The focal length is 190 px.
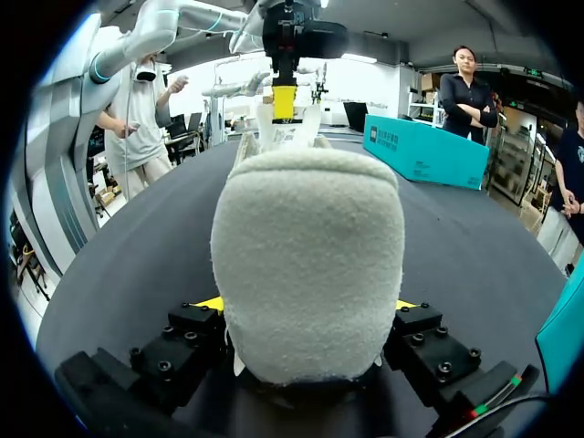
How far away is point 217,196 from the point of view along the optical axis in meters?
0.30

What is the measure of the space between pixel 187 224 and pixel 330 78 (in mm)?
4365

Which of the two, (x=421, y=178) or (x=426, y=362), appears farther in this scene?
(x=421, y=178)

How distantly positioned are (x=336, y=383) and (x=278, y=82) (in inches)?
10.49

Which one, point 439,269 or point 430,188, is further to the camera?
point 430,188

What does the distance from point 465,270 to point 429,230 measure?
0.270 feet

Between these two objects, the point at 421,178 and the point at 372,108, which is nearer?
the point at 421,178

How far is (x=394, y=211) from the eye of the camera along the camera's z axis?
0.181 ft

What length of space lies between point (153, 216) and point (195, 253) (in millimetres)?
155

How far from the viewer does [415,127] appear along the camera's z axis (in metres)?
0.33

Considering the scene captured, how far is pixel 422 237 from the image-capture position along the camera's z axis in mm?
215

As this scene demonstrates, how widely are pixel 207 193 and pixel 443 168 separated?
533 millimetres

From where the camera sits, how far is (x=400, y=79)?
128.43 inches

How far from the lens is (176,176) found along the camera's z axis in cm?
41.6

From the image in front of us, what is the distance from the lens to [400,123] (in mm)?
393

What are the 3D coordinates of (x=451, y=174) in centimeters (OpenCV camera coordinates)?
(38.0, -13.1, 38.6)

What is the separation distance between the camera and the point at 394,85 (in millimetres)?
3309

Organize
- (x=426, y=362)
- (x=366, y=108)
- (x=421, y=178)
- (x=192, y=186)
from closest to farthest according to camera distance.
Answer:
(x=426, y=362) < (x=192, y=186) < (x=421, y=178) < (x=366, y=108)

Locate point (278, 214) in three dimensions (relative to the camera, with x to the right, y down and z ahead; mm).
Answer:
(-8, -3, 53)

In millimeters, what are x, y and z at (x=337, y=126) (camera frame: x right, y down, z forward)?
(290, -926, 1623)

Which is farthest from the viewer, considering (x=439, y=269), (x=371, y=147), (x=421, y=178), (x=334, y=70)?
(x=334, y=70)

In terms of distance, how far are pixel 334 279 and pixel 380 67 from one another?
510.3 cm

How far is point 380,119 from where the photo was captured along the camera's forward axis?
0.50 meters
